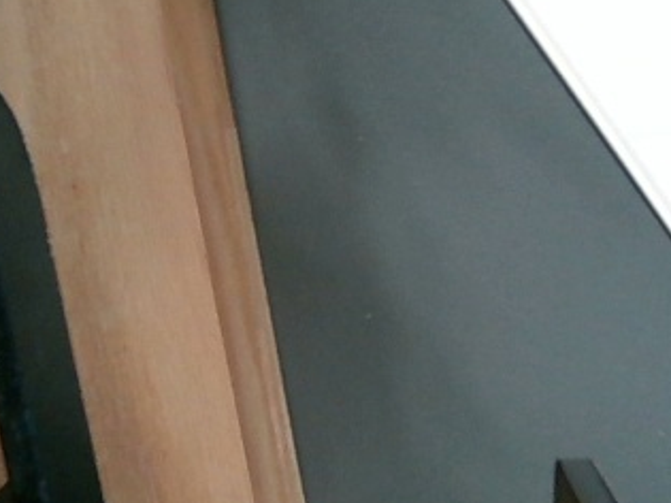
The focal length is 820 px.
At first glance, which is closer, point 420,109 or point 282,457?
point 420,109

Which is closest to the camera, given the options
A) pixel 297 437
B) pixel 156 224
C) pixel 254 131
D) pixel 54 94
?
pixel 54 94

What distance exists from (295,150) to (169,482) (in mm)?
225

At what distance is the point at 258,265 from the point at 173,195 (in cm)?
19.3

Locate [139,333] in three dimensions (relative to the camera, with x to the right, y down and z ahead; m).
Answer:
(-0.050, 0.021, 0.212)

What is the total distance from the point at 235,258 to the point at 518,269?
0.448 ft

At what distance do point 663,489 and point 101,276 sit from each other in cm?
29.0

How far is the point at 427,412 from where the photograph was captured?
414 millimetres

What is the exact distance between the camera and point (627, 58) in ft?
1.10

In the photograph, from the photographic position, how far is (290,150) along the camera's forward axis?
1.338 feet

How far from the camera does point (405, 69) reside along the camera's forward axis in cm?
37.5

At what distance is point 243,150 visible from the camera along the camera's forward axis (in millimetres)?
418

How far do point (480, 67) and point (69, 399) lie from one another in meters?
0.28

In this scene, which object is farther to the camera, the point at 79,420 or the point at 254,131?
the point at 254,131

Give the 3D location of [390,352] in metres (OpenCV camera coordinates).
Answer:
(0.028, 0.050, 0.414)

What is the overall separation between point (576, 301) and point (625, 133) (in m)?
0.08

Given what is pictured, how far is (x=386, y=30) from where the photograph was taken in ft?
1.23

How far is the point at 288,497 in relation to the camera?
0.44 m

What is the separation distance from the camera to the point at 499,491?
409 millimetres

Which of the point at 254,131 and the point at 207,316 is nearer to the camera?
the point at 207,316

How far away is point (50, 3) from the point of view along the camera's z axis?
0.20 metres

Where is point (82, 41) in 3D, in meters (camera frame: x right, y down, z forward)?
(-0.065, -0.054, 0.209)

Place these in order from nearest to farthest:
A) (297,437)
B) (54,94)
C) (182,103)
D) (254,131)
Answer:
(54,94), (182,103), (254,131), (297,437)
